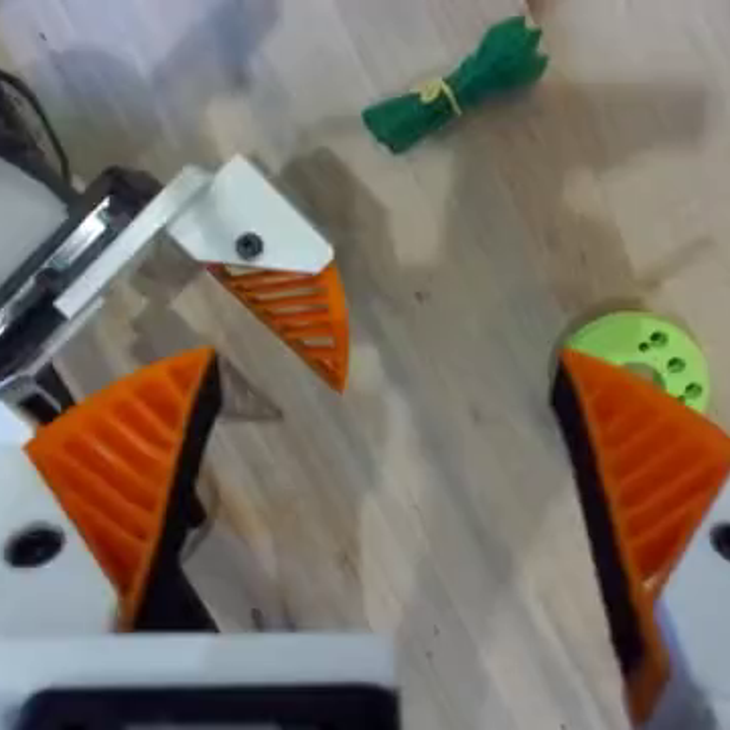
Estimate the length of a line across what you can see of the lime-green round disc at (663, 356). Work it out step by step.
Physical size ≈ 7.3 cm
Endpoints: (593, 322), (708, 378)
Size in the image = √((708 - 593)² + (378 - 322)²) = 128 px
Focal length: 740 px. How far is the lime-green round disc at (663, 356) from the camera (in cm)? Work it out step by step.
Depth = focal length · physical size / size in the image = 740 · 7.3 / 128 = 42.2 cm
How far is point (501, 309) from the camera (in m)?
0.45
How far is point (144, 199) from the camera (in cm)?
26.8
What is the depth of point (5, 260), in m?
0.26
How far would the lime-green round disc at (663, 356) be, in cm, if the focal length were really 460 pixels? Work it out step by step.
Depth = focal length · physical size / size in the image = 460 · 7.3 / 128 = 26.2 cm
